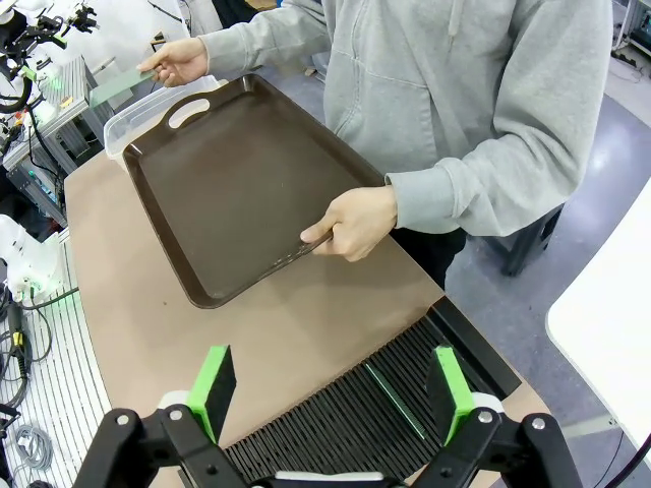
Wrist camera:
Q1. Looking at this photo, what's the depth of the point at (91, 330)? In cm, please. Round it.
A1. 62 cm

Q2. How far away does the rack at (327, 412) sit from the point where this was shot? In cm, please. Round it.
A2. 49 cm

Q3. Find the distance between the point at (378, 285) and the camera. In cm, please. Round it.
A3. 60 cm

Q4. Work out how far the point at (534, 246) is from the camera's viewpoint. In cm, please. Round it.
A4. 135 cm

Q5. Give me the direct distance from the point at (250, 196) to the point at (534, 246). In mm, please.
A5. 1294 mm

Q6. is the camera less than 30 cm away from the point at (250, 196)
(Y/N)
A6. N

